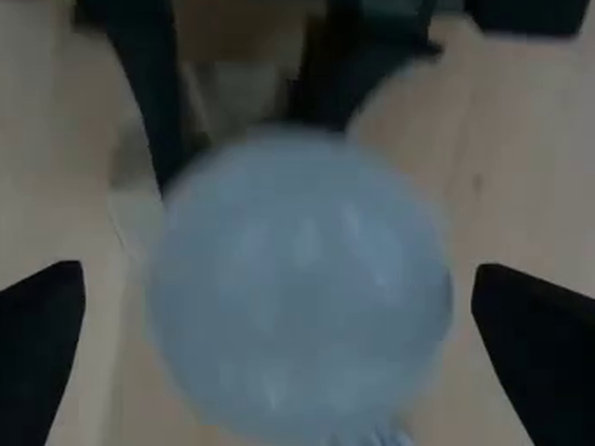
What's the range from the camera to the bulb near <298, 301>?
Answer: Around 0.111 m.
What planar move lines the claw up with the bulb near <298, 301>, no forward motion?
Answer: You'd go 0.004 m to the right and 0.005 m down.
